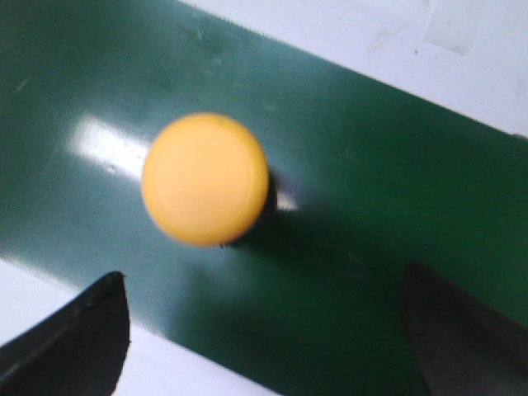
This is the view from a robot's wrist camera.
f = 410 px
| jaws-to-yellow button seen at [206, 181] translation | left by 18 mm; up by 33 mm; forward by 9 mm |
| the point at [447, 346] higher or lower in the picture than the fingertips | lower |
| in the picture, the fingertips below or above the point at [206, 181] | below |
